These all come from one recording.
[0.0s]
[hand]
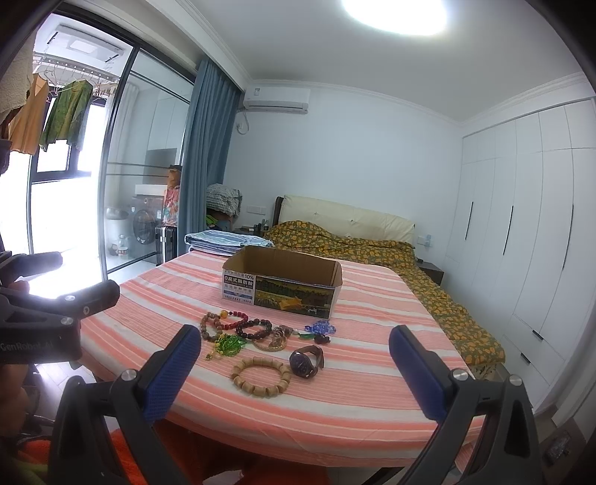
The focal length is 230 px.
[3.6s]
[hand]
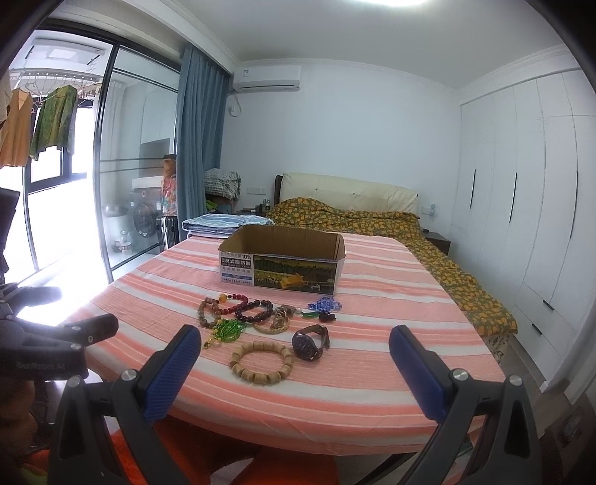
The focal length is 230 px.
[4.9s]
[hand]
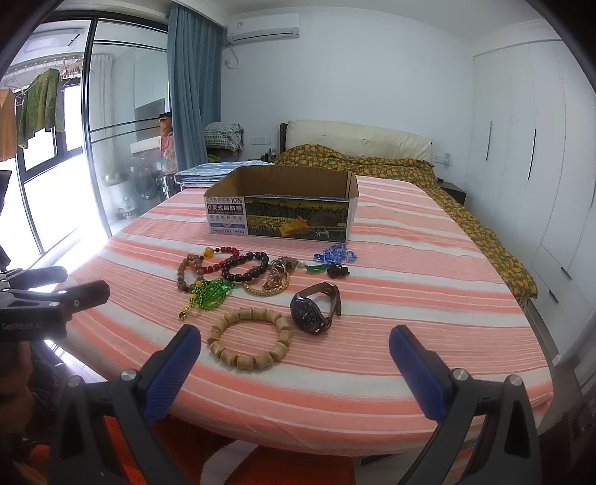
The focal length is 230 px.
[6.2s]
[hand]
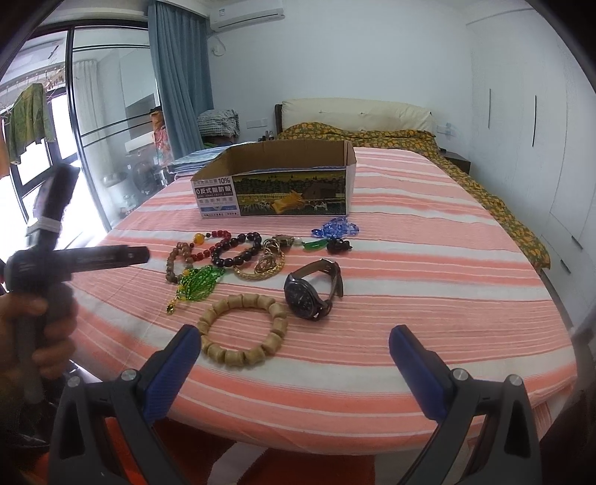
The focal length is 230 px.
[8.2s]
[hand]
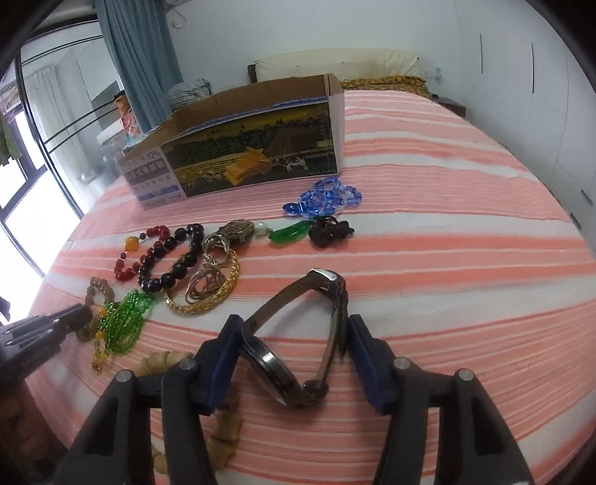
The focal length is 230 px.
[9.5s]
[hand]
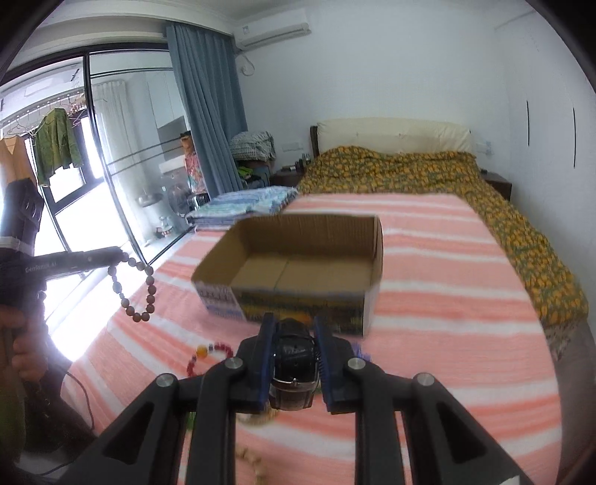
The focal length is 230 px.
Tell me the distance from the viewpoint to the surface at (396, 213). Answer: Roughly 59.2 centimeters.
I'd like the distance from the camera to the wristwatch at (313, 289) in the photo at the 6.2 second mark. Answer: 20.5 centimeters or so.
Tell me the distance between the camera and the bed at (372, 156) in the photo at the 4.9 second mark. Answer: 220.0 centimeters, roughly.
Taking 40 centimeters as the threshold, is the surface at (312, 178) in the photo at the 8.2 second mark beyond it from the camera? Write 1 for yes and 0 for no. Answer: 0
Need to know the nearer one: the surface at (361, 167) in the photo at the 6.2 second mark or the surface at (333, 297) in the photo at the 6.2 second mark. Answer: That's the surface at (333, 297) in the photo at the 6.2 second mark.
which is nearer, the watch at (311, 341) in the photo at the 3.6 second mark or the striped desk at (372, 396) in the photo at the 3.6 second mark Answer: That's the striped desk.
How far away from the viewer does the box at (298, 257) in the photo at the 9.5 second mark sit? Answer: Maybe 48.4 centimeters.
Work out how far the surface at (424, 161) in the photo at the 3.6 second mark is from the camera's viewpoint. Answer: Looks like 237.7 centimeters.
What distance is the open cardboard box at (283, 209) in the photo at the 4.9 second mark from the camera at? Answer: It's roughly 39.4 centimeters from the lens.
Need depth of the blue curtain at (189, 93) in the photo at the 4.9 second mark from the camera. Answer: About 150.5 centimeters from the camera.
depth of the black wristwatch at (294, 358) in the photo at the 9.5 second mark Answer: It's about 8.9 centimeters away.
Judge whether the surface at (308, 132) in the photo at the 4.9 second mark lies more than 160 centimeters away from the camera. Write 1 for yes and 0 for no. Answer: 1
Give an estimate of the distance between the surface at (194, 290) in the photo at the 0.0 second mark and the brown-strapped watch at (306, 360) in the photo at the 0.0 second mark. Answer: It's about 37.3 centimeters.
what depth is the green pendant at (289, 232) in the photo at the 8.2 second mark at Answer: It's about 17.7 centimeters away.
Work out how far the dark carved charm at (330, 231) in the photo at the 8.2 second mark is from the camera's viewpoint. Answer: Somewhere near 16.5 centimeters.
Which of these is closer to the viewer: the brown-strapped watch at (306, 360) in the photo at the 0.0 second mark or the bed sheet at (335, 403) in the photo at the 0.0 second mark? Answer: The nearer one is the bed sheet.
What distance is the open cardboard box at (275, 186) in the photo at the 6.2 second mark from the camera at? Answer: 35.5 centimeters.
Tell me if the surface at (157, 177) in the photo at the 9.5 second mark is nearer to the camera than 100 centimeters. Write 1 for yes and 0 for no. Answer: 0
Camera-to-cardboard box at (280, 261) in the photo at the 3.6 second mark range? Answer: 49.7 centimeters.
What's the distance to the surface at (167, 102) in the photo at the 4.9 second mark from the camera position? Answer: Estimated at 172.3 centimeters.
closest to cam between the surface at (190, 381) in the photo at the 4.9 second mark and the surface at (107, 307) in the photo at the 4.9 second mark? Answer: The surface at (190, 381) in the photo at the 4.9 second mark is the nearer one.
